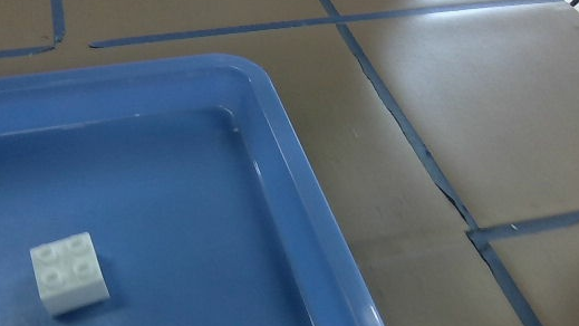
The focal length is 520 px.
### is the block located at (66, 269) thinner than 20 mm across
nope

